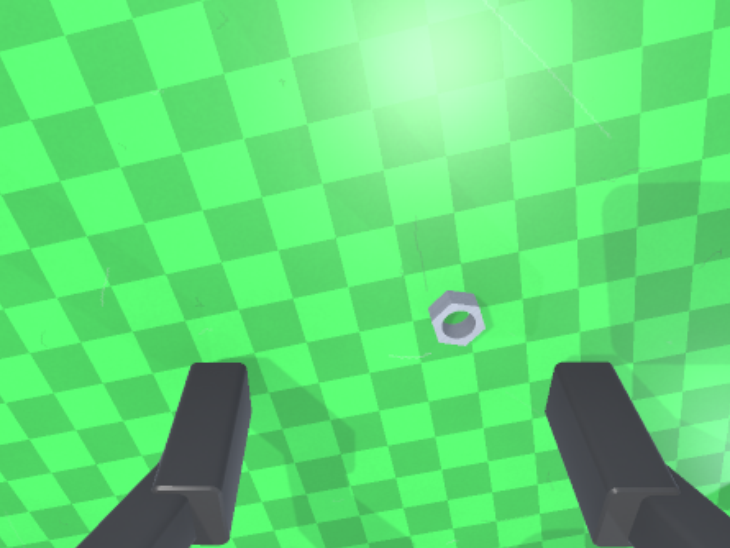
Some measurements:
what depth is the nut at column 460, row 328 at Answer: 13.3 cm
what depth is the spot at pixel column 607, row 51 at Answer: 10.9 cm
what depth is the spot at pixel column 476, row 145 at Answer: 11.5 cm
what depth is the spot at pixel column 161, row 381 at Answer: 13.7 cm
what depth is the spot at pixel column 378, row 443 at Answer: 15.1 cm
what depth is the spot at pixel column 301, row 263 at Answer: 12.5 cm
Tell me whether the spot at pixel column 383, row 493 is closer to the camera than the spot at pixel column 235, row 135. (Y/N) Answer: N
